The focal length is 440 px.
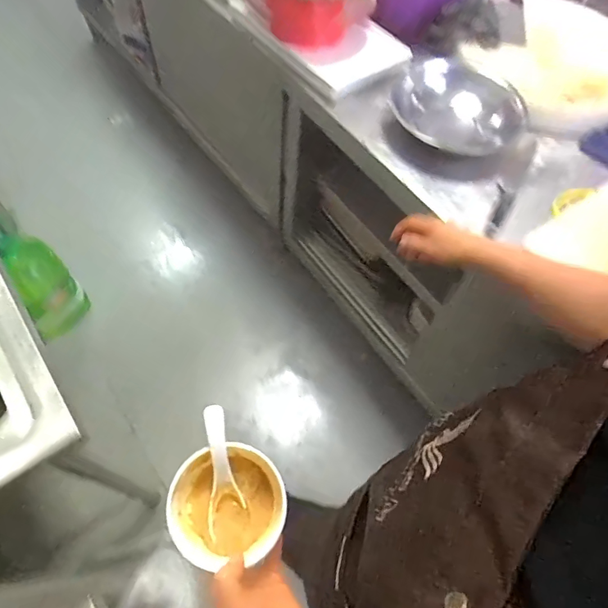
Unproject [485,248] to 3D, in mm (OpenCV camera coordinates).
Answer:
(226, -69, 547)

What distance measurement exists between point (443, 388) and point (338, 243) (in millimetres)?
566

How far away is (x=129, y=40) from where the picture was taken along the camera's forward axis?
6.662ft

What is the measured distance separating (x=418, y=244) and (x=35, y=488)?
108.7 centimetres

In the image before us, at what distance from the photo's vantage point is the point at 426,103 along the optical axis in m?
0.980

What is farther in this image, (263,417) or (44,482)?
(263,417)

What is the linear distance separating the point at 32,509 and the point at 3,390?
61.4 cm

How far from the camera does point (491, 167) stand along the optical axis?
34.28 inches

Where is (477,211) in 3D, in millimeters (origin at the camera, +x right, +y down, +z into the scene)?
(351, -188, 888)

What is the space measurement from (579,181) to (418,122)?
1.189ft

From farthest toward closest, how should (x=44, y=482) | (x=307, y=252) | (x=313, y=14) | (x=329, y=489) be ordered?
(x=307, y=252) > (x=329, y=489) > (x=44, y=482) > (x=313, y=14)

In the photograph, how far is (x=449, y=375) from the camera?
122.9 cm

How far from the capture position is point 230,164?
5.766ft

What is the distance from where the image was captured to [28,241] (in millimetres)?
1308

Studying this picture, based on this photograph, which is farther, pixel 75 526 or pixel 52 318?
pixel 52 318

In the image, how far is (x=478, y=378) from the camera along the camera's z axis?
119.2 cm

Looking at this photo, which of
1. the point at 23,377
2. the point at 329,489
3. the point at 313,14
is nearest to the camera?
the point at 23,377

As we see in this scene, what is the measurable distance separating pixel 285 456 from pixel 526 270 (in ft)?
3.458

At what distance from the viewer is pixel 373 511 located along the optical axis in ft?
1.319

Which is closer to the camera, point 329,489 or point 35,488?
point 35,488

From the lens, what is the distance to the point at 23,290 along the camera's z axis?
1355 millimetres

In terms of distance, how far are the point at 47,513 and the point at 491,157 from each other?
131.1 cm

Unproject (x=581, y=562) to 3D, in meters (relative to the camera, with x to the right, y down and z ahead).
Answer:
(0.149, 0.139, 0.235)
